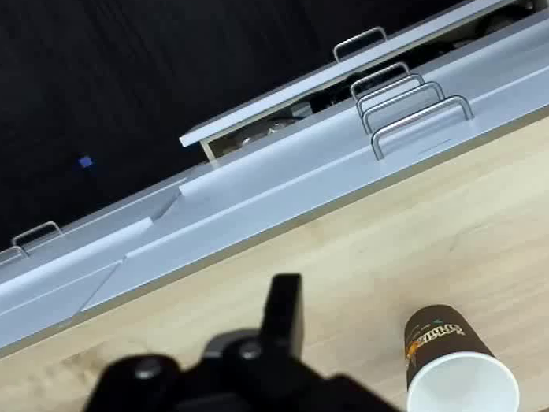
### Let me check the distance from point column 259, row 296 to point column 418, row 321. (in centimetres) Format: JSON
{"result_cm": 15}

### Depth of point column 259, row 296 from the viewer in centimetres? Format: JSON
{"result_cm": 53}

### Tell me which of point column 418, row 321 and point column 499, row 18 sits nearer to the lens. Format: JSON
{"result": "point column 418, row 321"}

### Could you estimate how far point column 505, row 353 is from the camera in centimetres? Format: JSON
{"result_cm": 53}

